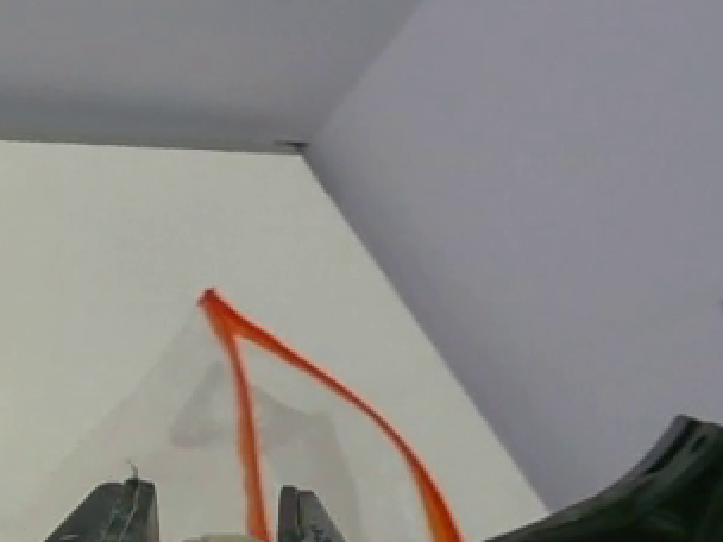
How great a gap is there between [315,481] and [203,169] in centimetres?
33.0

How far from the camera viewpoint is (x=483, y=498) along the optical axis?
87.1cm

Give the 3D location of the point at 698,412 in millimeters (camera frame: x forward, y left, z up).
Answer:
(874, -274, -118)

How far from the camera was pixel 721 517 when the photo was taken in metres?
0.333

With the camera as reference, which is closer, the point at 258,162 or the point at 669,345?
the point at 669,345

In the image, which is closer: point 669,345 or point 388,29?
point 669,345

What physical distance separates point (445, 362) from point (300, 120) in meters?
0.288

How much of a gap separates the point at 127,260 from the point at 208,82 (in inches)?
8.94

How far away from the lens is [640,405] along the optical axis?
2.954ft

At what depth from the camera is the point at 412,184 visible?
102.8 centimetres

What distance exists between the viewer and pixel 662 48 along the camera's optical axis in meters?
0.889

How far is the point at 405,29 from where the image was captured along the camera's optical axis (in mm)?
1034

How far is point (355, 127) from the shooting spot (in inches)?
42.05

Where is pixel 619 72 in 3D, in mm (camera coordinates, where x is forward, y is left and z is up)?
(910, -211, 162)

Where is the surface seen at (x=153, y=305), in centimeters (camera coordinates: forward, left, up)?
(77.0, 15.8, -2.6)

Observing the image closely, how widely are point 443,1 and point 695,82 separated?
0.253 meters

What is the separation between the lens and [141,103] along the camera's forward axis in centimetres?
91.1

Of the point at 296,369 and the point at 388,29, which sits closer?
the point at 296,369

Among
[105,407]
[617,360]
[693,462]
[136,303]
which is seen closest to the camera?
[693,462]

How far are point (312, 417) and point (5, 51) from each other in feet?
1.188

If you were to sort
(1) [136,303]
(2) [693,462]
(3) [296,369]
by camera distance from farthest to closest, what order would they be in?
(3) [296,369], (1) [136,303], (2) [693,462]

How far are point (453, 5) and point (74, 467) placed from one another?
1.928ft

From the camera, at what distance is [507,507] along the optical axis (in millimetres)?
889
